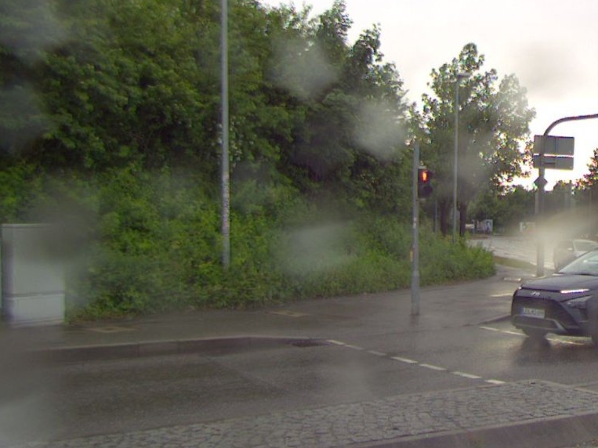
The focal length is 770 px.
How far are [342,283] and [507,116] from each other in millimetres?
30425

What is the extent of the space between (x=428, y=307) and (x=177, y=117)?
8137 millimetres

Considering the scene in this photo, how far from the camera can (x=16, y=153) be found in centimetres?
1726

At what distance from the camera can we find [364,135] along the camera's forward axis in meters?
24.3

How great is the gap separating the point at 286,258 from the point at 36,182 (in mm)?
4910

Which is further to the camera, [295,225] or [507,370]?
[295,225]

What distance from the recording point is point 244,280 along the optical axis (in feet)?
52.6

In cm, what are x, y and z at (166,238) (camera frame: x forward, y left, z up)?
(1552, 239, -27)

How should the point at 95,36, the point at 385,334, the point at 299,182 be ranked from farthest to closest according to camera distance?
the point at 299,182
the point at 95,36
the point at 385,334

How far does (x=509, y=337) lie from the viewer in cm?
1124

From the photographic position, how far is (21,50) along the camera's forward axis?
1563 centimetres

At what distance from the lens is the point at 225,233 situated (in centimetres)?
1656

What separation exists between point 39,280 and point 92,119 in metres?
5.72

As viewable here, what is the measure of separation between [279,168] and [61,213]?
8.67 m

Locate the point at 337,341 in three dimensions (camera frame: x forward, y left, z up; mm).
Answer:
(11113, -567, -1600)

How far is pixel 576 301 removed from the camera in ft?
36.4

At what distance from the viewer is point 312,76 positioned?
2299 centimetres

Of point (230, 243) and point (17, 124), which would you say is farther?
point (17, 124)

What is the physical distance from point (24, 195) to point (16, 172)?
1.50 meters

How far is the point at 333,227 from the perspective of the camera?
2152 centimetres

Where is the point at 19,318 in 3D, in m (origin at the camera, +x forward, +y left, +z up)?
(12.42, 3.92, -1.32)

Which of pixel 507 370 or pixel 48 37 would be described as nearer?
pixel 507 370

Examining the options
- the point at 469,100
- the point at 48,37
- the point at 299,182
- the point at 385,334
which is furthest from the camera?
the point at 469,100
